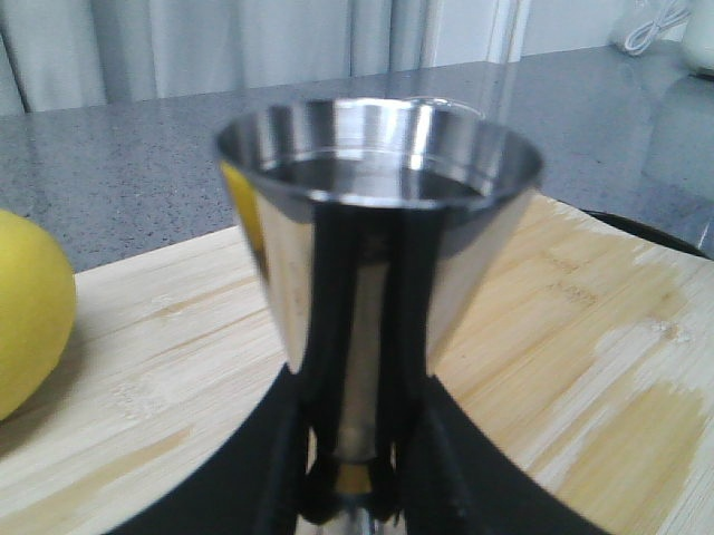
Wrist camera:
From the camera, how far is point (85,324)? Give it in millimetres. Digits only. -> 215
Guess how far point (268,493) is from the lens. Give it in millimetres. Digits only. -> 80
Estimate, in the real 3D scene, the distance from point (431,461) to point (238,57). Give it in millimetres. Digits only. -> 596
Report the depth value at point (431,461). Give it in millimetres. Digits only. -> 90
